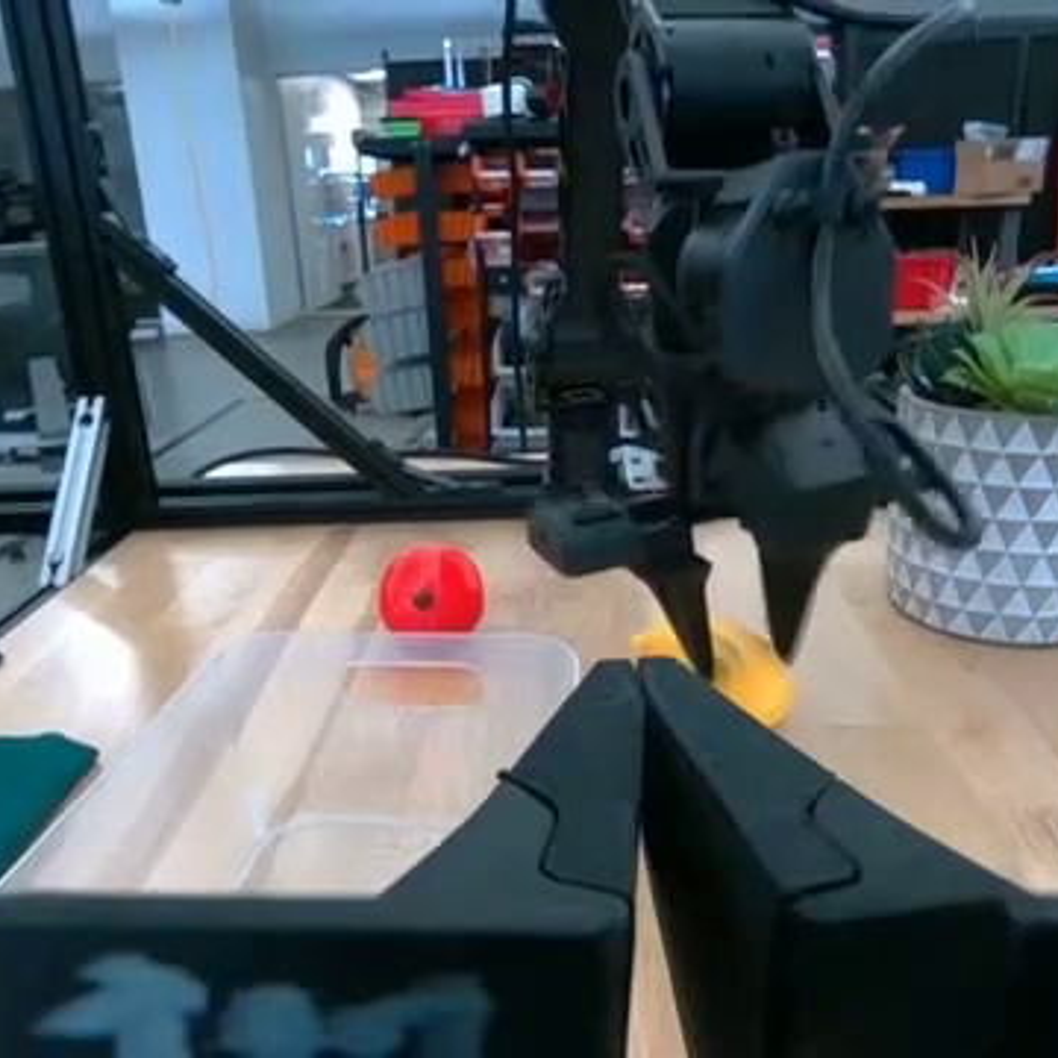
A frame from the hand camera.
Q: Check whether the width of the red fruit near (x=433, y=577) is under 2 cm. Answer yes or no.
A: no
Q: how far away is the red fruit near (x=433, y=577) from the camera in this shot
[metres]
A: around 0.525 m
